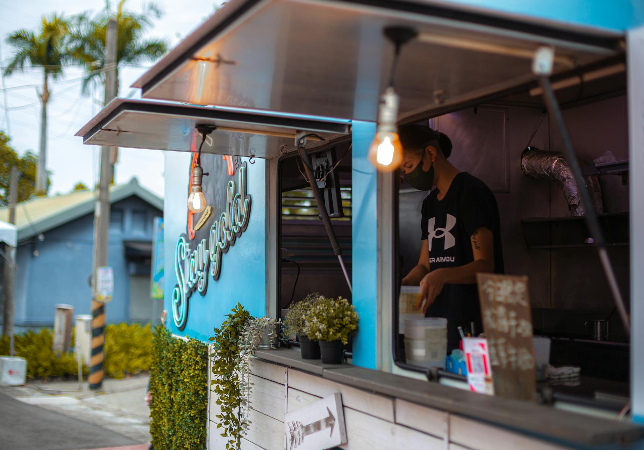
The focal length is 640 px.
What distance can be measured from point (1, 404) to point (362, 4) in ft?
33.2

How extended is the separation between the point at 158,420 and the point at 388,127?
17.1 ft

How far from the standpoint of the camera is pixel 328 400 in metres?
3.70

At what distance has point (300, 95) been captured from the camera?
316cm

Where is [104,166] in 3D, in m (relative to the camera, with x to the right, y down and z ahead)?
(-4.25, -1.14, 12.58)

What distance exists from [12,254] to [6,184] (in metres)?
18.9

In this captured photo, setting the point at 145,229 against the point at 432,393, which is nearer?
the point at 432,393

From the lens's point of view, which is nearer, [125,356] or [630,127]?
[630,127]

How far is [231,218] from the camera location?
559 centimetres

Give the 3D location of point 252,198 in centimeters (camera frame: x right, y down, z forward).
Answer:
(-56, -21, 520)

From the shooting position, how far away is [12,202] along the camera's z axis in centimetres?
1662

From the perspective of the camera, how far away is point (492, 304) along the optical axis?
2.54 meters

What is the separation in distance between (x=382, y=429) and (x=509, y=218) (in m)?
2.86

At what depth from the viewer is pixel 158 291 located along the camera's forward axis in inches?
497

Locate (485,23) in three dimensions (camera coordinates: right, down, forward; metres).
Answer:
(0.55, -0.68, 2.18)

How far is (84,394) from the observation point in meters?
11.4

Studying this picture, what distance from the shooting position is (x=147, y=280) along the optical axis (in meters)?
19.8

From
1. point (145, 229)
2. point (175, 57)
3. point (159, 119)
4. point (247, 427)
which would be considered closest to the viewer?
point (175, 57)

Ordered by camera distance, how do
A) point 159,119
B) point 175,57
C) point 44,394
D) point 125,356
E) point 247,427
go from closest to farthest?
point 175,57 < point 159,119 < point 247,427 < point 44,394 < point 125,356

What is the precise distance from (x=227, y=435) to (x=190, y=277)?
207 centimetres

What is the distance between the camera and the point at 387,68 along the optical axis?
264cm

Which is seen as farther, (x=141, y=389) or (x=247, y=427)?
(x=141, y=389)

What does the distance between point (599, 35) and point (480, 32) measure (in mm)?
471
